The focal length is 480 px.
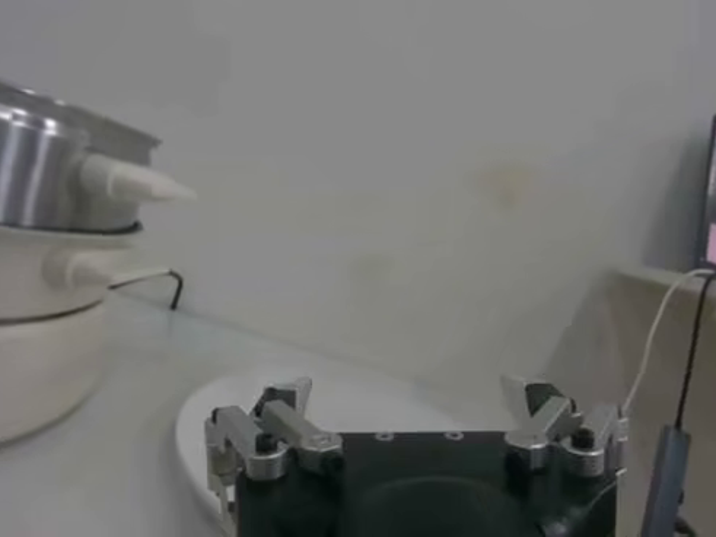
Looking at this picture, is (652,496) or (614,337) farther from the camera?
(614,337)

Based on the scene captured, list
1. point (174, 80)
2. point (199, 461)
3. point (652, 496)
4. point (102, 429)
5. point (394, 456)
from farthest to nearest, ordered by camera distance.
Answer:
1. point (174, 80)
2. point (652, 496)
3. point (102, 429)
4. point (199, 461)
5. point (394, 456)

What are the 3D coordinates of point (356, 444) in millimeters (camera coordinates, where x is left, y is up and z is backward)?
(0, -60, -162)

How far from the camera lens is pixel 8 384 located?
1.007 feet

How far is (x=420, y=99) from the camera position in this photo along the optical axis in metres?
0.697

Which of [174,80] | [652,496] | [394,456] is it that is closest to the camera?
[394,456]

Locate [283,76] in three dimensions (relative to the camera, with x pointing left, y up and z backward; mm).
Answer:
(104, 271, -691)

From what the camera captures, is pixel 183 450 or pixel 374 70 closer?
pixel 183 450

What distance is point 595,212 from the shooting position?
0.726 m

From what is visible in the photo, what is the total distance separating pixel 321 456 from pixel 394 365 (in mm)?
596

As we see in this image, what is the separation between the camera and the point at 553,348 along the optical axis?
0.745m

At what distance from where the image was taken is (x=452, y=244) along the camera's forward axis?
0.719 metres

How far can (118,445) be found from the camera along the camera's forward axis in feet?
1.176

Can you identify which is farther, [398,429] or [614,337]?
[614,337]

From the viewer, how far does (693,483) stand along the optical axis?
740 millimetres

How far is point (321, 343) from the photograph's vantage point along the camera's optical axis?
0.719m

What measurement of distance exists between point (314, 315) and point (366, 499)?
0.587 meters

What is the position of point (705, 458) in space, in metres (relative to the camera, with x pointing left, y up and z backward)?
(-0.564, -0.309, -0.735)

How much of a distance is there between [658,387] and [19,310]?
31.78 inches

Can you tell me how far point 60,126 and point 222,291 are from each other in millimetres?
431

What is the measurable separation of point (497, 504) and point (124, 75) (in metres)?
0.744

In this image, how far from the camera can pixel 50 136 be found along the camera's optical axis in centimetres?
28.6

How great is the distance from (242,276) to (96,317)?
1.085 ft
